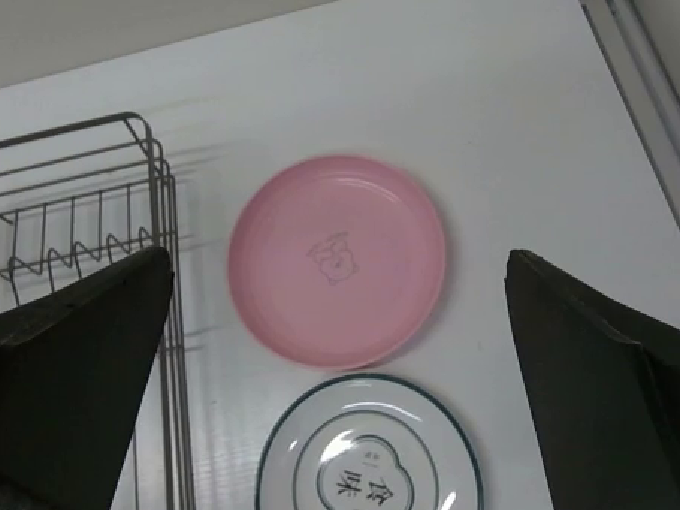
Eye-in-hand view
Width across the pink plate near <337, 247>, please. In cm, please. 19.8 centimetres
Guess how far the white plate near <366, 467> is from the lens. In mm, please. 475 millimetres
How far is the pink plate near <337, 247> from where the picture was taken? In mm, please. 550 millimetres
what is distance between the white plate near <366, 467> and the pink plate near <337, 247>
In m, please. 0.189 metres
